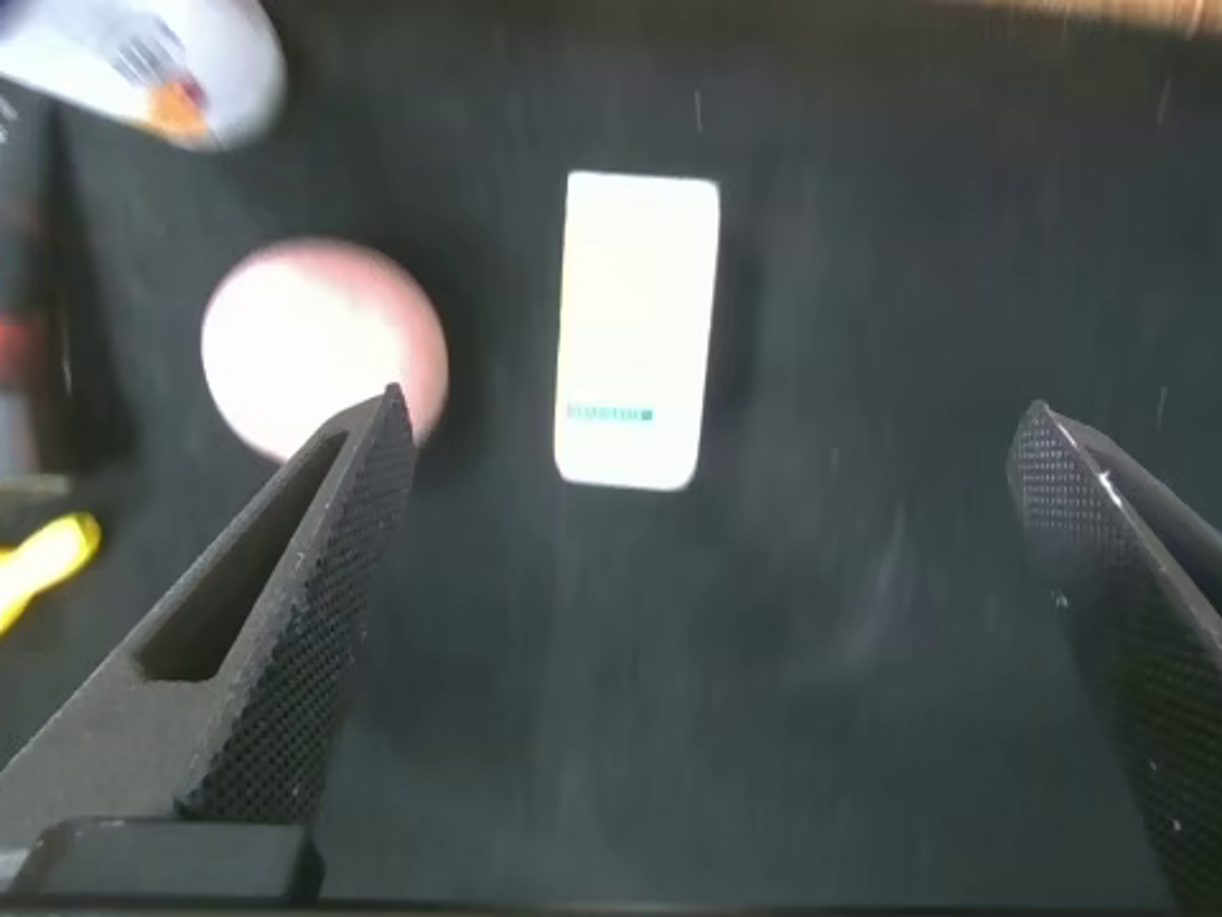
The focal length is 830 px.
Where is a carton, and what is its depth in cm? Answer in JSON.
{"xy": [637, 327], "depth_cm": 22.5}
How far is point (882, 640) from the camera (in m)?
0.276
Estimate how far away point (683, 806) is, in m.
0.291
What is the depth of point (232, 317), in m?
0.229
